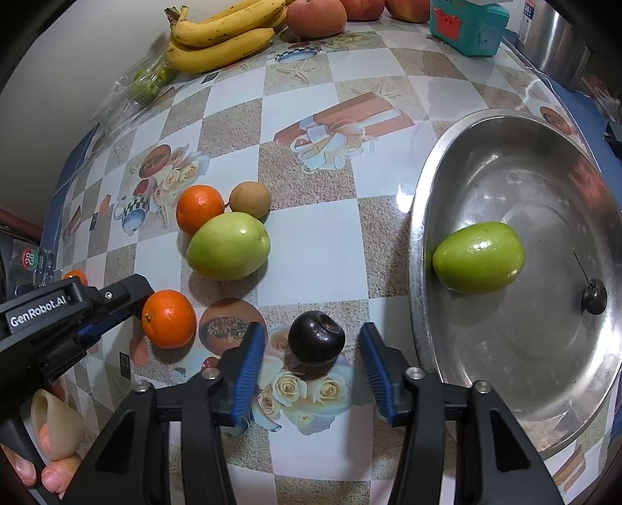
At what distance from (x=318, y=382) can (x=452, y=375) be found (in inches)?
2.98

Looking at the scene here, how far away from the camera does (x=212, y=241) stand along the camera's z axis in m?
0.120

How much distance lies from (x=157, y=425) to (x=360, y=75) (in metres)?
0.267

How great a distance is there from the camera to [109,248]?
0.199m

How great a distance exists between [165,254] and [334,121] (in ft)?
0.565

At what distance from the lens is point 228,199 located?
16.5 cm

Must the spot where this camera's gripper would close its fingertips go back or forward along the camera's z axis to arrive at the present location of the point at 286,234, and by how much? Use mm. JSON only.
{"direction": "forward", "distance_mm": 20}

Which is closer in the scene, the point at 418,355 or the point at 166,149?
the point at 418,355

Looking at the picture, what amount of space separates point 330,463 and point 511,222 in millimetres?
198

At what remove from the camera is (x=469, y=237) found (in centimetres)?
9.4

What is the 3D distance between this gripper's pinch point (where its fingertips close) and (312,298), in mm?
20

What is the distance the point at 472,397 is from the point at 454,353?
59 millimetres

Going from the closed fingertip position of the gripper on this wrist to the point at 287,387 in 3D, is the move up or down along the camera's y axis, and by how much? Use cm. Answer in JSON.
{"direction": "down", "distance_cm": 3.7}

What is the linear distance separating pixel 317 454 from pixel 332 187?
0.572 ft

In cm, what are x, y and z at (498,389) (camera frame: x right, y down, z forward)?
(11.8, 7.7, 10.0)

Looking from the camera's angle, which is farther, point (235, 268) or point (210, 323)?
point (210, 323)

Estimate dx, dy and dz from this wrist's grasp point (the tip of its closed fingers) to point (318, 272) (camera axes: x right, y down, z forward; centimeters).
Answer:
(0.4, -3.3, 1.1)

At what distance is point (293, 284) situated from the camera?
0.143 m

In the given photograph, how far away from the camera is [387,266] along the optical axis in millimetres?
132

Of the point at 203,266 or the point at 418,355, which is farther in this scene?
the point at 203,266

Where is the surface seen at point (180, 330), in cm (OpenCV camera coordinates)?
(-8.1, 3.9, 12.9)

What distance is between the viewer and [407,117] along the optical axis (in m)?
0.143

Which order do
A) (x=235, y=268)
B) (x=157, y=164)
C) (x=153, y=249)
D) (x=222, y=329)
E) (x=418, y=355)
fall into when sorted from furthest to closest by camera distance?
(x=157, y=164)
(x=153, y=249)
(x=222, y=329)
(x=235, y=268)
(x=418, y=355)

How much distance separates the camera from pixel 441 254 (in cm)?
10.1

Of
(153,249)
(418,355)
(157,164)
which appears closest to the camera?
(418,355)

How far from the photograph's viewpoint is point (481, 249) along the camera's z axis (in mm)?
90

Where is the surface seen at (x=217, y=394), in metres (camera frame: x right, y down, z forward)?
(-0.031, 0.043, 0.068)
